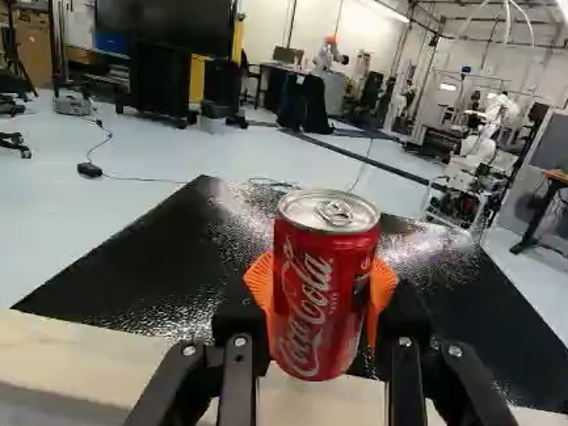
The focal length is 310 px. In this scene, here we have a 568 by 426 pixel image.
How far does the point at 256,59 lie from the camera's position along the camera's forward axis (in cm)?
684.6

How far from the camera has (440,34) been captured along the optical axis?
264.87 inches

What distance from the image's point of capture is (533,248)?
8.747 ft

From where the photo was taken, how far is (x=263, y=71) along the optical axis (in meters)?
7.266

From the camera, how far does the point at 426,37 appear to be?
712.3 cm

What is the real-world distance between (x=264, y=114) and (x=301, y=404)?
6.739 meters

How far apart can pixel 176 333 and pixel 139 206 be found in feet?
6.635

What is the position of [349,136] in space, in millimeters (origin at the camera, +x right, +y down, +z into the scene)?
(1310, -1498, 6117)

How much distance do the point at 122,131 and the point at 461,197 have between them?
352.0 centimetres

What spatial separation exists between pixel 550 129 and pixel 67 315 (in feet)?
11.650

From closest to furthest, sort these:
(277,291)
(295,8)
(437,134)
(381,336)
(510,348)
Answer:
(381,336), (277,291), (510,348), (437,134), (295,8)

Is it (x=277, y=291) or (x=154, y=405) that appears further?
(x=277, y=291)

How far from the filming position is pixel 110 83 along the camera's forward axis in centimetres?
504.6

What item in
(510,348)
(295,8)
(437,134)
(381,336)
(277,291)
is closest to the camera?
(381,336)

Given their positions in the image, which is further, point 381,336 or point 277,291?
point 277,291

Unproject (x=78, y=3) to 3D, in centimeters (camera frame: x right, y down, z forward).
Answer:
(-270.8, -278.3, 448.6)

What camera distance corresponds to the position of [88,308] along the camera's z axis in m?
0.267

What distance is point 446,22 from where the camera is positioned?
7.077m

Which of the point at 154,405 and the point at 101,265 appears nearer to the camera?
the point at 154,405

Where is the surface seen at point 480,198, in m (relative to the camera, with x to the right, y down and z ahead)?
(1.673, -0.120, 2.478)

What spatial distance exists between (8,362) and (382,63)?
904.2 centimetres

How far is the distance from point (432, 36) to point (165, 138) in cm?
678.5

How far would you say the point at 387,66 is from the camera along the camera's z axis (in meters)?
7.931
